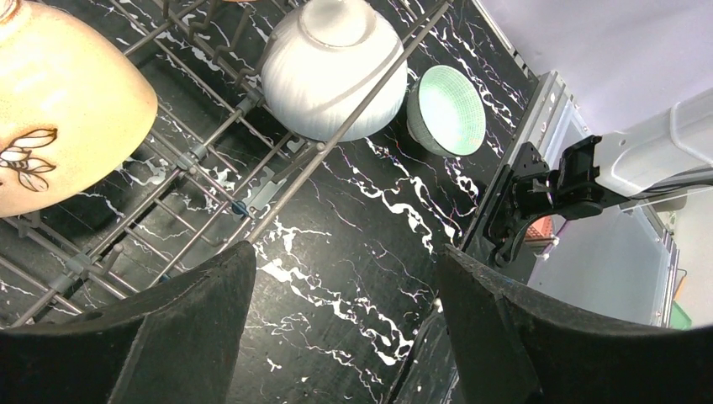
farther from camera (the point at column 266, row 188 vs the point at column 83, row 210): the point at column 266, row 188
lens-to-point at column 648, row 93 distance: 620 millimeters
the point at column 556, row 223 vs the point at column 669, row 387 nearer: the point at column 669, row 387
closer one (the point at column 393, row 62, the point at column 486, row 140): the point at column 393, row 62
distance from the point at column 486, row 140 to the point at column 393, row 62: 332 millimeters
est. distance the point at column 83, row 210 to the point at column 669, row 387: 333 millimeters
